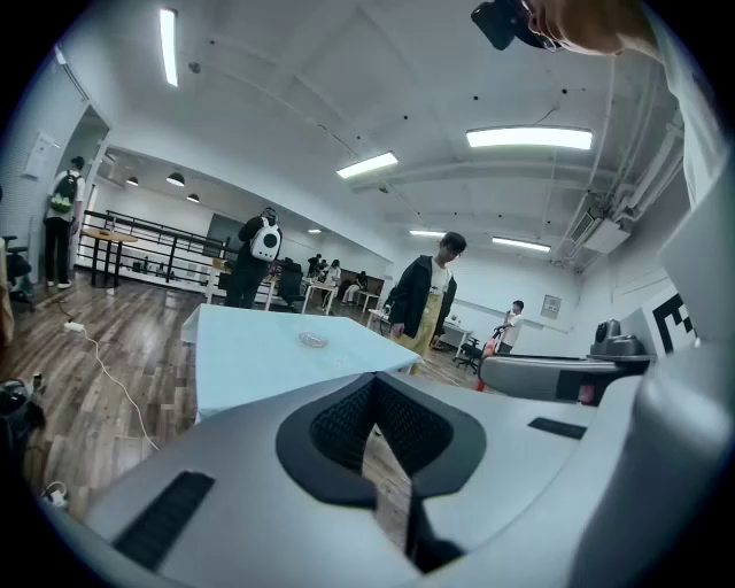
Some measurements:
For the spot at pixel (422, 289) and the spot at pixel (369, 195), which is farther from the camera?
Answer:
the spot at pixel (369, 195)
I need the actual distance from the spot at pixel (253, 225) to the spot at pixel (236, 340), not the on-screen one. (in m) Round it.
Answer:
about 1.8 meters
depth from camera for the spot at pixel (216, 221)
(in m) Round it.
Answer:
about 5.0 meters
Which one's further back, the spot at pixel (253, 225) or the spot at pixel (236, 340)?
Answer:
the spot at pixel (253, 225)
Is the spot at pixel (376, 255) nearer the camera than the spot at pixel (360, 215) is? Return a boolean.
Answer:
false
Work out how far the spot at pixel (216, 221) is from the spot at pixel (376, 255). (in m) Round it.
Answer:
about 6.2 meters
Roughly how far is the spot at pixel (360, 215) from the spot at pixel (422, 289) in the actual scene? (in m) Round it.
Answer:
about 3.9 meters
